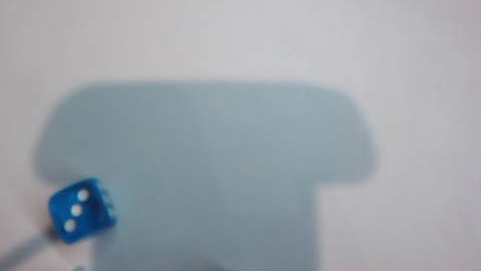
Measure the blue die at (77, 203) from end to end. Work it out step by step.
Physical size ≈ 1.2 cm
Edge pixels: (70, 186), (91, 234)
Apparent size = √((91 - 70)² + (234 - 186)²) = 52 px
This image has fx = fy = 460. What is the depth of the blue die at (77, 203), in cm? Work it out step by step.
Distance from the camera = focal length × physical size / apparent size = 460 × 1.2 / 52 = 10.6 cm
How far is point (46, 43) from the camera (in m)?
0.124
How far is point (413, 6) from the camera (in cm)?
12.5
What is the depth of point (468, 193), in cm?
11.2
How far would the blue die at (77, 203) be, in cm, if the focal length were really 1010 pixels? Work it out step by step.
Distance from the camera = focal length × physical size / apparent size = 1010 × 1.2 / 52 = 23.3 cm
